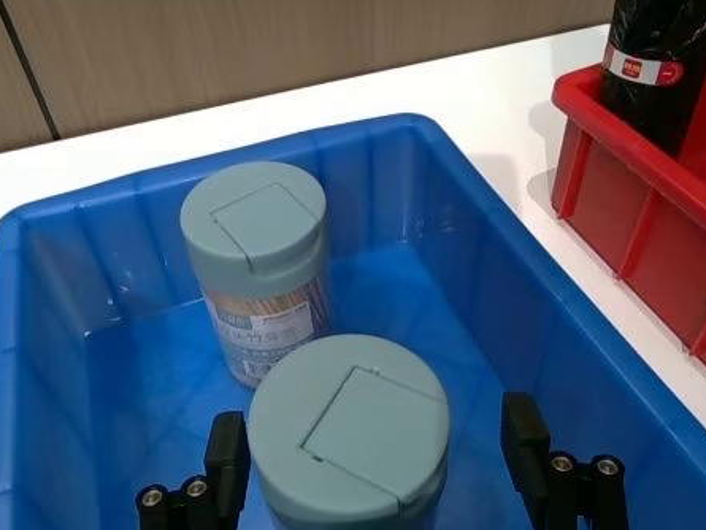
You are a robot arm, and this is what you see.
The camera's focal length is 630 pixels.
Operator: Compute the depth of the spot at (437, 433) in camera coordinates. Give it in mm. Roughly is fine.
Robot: 145 mm
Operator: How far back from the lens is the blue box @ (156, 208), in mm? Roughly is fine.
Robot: 243 mm
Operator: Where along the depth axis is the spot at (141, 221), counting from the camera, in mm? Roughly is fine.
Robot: 244 mm
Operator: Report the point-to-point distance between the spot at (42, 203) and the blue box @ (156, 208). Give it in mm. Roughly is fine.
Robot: 41 mm
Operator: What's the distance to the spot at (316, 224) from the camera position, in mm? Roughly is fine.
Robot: 199 mm
